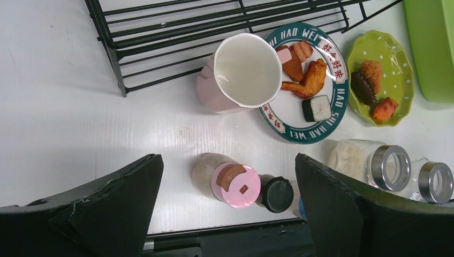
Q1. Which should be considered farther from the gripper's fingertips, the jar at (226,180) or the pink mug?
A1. the pink mug

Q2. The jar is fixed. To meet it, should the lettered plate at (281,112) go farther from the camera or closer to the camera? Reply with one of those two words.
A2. closer

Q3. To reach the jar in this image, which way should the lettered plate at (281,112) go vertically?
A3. down

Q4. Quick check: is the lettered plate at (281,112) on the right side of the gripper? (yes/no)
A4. yes

